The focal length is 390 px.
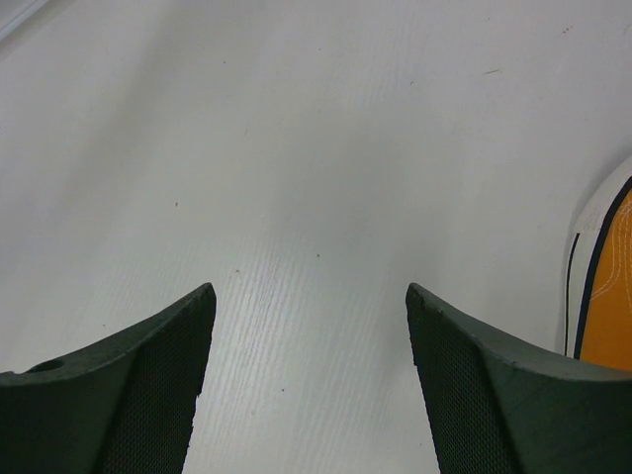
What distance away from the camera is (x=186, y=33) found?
1.202 ft

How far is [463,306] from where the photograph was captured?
0.276 meters

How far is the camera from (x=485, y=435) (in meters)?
0.081

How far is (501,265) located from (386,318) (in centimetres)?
9.1

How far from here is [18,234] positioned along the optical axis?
36.1cm

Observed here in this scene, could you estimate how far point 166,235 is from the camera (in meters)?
0.331

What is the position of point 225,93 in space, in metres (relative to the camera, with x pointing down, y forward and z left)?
(-0.129, 0.346, 0.082)

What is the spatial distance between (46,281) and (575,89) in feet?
1.533

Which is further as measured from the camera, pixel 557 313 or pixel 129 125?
pixel 129 125

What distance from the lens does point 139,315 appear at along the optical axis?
32.2cm

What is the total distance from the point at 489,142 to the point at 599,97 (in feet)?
0.276

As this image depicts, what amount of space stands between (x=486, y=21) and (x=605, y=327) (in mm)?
246

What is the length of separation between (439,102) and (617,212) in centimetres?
14.5

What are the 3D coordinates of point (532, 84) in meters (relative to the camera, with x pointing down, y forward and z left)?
(-0.117, 0.295, -0.166)

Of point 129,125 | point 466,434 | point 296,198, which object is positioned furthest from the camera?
point 129,125

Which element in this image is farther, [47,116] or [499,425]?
[47,116]

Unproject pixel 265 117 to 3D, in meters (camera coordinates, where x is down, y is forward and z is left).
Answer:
(-0.103, 0.333, 0.043)

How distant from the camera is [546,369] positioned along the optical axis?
0.221ft

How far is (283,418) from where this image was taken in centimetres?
28.5

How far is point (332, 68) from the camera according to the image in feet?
1.083

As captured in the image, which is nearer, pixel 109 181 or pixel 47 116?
pixel 109 181

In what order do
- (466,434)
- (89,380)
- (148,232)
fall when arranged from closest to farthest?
(89,380) < (466,434) < (148,232)

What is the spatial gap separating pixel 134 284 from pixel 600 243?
0.348 m
